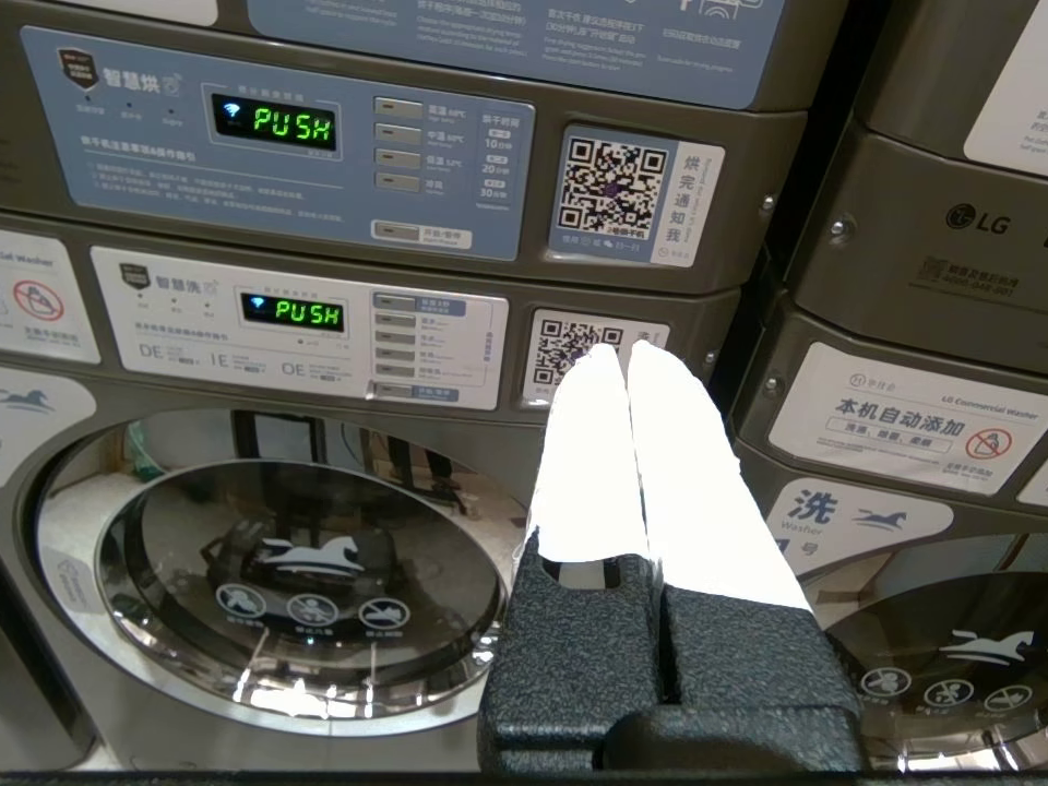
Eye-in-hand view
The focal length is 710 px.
Between the QR sticker at pixel column 614, row 173 and the warning label at pixel column 881, row 418, the bigger one in real life is the warning label.
Vertical direction in the photo, the QR sticker at pixel column 614, row 173 to the warning label at pixel column 881, row 418: down.
Moving the QR sticker at pixel column 614, row 173 over to the warning label at pixel column 881, row 418 requires a horizontal shift in the frame to the right.
